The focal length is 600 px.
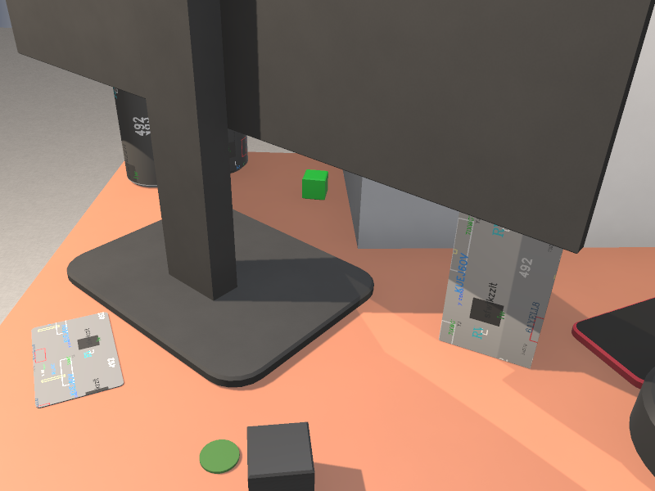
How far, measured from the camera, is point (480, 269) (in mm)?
401

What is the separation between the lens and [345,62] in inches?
12.82

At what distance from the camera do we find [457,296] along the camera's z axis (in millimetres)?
419

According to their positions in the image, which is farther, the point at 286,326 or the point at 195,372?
the point at 286,326

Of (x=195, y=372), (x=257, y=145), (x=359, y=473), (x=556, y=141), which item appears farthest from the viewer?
(x=257, y=145)

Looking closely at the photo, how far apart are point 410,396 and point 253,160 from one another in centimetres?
41.0

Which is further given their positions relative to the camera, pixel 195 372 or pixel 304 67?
pixel 195 372

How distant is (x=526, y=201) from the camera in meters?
0.288

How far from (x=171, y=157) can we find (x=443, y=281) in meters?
0.246

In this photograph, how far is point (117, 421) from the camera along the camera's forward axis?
0.370 metres

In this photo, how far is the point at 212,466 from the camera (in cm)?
34.1

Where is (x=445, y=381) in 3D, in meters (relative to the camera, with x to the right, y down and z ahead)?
(0.081, 0.093, 0.408)

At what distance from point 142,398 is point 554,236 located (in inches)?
10.65

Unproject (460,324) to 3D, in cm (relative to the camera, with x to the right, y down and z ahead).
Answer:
(9.6, 5.7, 42.9)

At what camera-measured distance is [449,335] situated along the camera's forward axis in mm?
438

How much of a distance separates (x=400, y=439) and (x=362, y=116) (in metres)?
0.194

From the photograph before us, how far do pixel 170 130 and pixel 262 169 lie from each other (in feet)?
0.953

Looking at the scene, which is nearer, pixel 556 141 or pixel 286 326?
pixel 556 141

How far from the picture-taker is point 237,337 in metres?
0.426

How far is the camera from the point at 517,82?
0.269 m

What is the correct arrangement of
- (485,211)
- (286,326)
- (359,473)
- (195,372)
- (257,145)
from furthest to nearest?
(257,145) → (286,326) → (195,372) → (359,473) → (485,211)

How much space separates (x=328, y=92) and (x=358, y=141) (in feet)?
0.106

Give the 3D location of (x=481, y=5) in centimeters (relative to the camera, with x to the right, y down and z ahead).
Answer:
(6.8, -10.7, 26.6)
